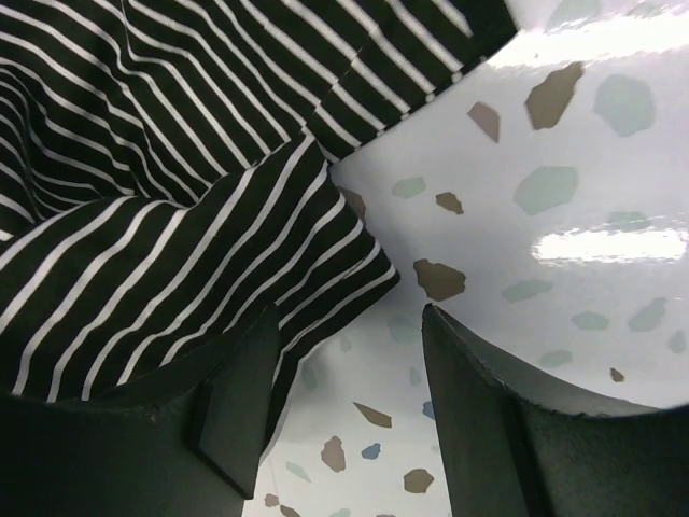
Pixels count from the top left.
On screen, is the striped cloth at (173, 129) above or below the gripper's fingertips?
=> Above.
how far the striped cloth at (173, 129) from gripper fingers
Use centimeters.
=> ~9.3 centimeters.
